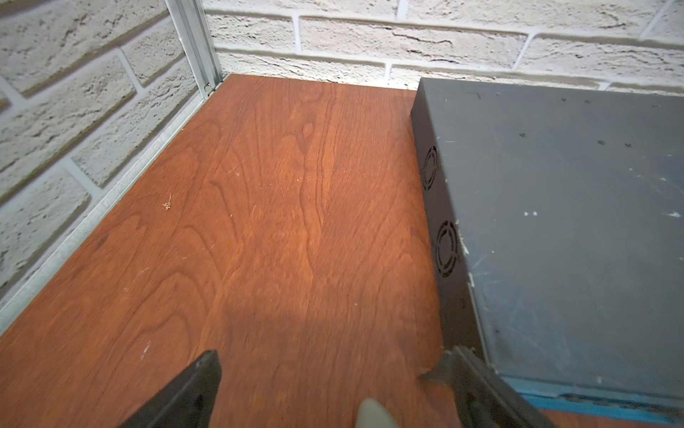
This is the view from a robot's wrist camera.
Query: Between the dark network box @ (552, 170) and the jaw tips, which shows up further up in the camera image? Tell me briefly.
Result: In the camera image, the dark network box @ (552, 170) appears further up.
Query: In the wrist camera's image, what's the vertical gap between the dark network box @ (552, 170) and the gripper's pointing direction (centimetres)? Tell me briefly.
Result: Target offset 3.6 cm up.
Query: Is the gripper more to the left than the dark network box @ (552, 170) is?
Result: Yes.
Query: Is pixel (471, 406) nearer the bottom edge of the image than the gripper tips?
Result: Yes.
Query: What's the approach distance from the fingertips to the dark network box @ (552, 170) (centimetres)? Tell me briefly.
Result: Around 12.3 cm to go.
